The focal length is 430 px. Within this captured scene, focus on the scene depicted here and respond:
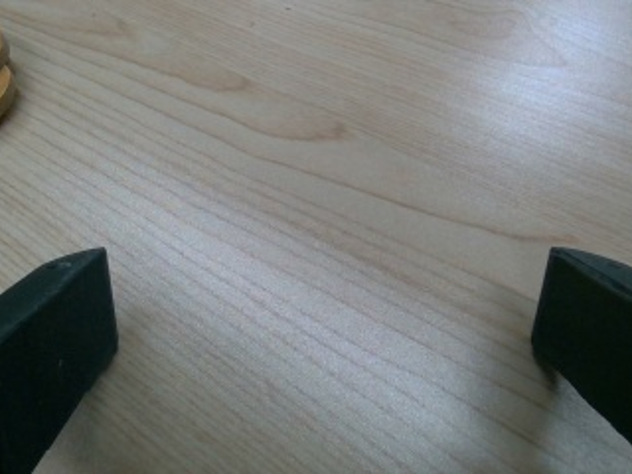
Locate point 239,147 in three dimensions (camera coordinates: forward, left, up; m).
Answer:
(0.118, 0.021, 0.025)

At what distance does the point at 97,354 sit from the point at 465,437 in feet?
0.24

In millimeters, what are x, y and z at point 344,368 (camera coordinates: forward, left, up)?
(92, -6, -28)

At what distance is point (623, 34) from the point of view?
0.15 metres

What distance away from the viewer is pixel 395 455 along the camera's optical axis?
8.5cm

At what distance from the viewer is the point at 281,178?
114mm

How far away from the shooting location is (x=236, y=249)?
104 mm

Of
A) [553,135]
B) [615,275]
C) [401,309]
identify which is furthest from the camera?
[553,135]

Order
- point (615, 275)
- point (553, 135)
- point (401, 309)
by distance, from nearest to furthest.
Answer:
point (615, 275)
point (401, 309)
point (553, 135)

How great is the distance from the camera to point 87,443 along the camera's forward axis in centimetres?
8.3

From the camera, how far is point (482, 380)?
9.3 cm

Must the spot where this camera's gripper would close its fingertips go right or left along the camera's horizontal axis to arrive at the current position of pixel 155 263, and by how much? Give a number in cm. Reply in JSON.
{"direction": "left", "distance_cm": 4.0}

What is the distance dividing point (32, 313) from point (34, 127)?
0.08m

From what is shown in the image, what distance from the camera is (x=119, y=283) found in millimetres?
98

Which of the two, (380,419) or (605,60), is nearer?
(380,419)

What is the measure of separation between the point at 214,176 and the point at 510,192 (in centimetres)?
7.8

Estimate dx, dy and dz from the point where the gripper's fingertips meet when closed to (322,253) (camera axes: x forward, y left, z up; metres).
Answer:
(-0.008, 0.000, 0.002)

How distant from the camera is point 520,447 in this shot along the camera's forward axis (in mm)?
87

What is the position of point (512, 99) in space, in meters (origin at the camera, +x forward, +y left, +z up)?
(0.131, -0.058, 0.041)

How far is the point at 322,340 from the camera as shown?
95mm

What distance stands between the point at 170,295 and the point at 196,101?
60mm

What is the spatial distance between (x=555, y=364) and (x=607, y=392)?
0.02 metres

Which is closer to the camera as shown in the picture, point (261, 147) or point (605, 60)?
point (261, 147)

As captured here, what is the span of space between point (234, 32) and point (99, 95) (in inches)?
1.88

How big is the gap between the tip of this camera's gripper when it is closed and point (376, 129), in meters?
0.04

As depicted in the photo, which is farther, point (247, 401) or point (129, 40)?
point (129, 40)

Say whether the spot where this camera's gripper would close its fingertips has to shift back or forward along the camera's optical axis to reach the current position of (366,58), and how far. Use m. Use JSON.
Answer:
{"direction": "forward", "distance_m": 0.024}
